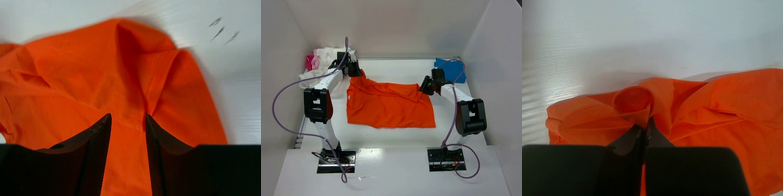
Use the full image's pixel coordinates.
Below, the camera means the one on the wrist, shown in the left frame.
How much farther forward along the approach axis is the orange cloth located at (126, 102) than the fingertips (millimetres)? 43
